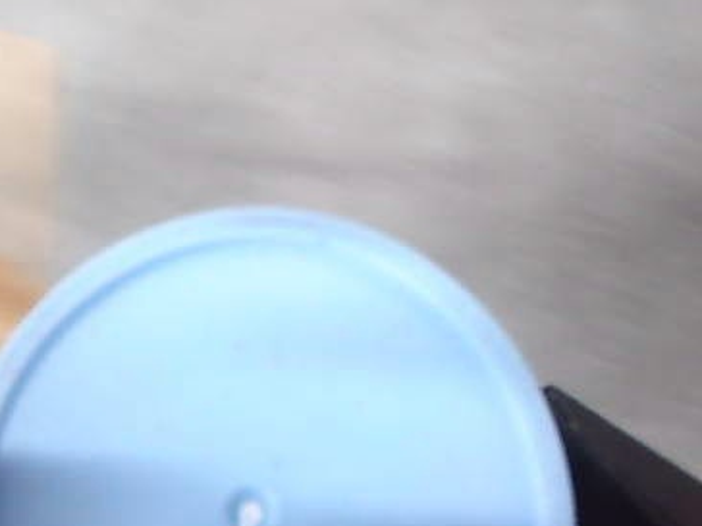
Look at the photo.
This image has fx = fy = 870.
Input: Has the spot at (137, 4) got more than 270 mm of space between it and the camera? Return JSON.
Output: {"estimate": true}
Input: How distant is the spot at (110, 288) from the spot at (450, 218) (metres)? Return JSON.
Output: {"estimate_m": 0.324}
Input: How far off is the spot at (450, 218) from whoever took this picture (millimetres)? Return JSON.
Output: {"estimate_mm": 397}
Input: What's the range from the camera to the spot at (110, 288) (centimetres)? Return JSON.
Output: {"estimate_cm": 8.1}
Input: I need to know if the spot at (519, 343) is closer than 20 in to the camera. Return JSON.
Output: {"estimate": true}
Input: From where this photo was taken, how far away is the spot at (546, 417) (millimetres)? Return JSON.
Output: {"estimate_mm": 81}
